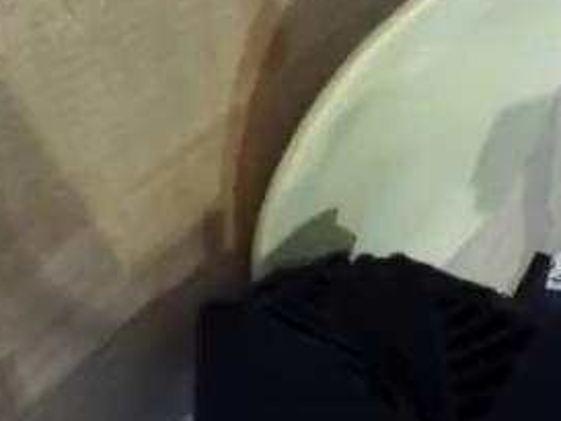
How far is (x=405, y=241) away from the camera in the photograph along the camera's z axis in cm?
21.2

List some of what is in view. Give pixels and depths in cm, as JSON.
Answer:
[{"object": "plate", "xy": [418, 105], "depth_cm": 19.1}]

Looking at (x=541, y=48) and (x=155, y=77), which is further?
(x=541, y=48)

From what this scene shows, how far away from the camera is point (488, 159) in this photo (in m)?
0.22

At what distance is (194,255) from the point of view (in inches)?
6.36

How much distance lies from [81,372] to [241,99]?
0.218ft

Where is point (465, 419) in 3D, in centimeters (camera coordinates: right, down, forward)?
(3.3, 3.8, 14.2)

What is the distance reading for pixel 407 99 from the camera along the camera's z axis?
187mm

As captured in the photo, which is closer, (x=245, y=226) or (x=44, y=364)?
(x=44, y=364)

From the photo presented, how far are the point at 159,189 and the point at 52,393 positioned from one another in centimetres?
4.3

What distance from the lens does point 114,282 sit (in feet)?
0.46

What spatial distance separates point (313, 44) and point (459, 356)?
79mm

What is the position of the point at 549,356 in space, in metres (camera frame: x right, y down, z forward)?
(0.053, 0.029, 0.160)

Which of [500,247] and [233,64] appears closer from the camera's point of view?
[233,64]

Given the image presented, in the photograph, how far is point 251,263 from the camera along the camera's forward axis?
0.17 meters

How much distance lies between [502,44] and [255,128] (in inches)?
2.69

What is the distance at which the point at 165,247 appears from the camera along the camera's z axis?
0.15m

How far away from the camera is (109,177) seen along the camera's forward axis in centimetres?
13.0
